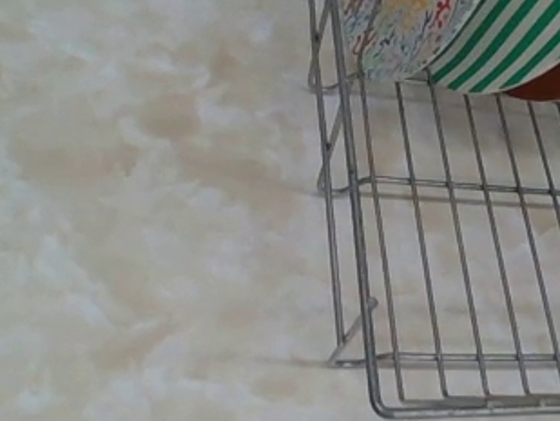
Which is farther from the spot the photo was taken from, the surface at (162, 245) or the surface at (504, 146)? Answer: the surface at (504, 146)
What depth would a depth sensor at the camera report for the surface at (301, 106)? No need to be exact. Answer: approximately 478 mm
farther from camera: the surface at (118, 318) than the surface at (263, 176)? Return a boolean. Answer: false
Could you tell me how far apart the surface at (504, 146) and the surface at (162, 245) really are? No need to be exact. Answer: approximately 254 mm
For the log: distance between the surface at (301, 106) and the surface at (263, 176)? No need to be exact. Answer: approximately 64 mm
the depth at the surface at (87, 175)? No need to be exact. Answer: approximately 420 mm
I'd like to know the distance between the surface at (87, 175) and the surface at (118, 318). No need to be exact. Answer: approximately 88 mm
